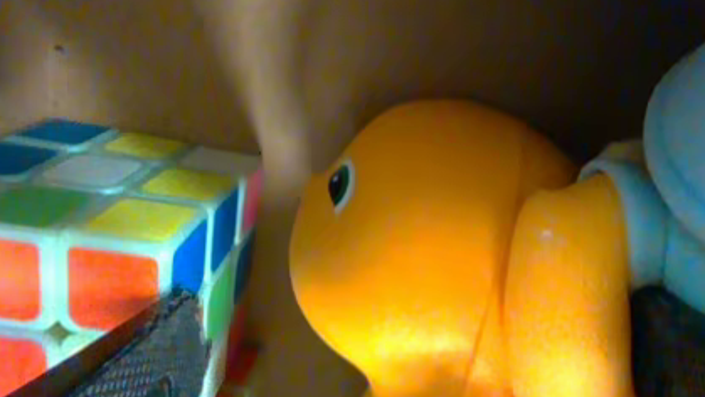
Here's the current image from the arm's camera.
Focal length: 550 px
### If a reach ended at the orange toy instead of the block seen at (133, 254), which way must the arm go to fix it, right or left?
left

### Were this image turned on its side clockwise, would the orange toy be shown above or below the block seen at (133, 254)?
below

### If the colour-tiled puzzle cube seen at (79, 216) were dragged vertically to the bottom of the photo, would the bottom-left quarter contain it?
yes

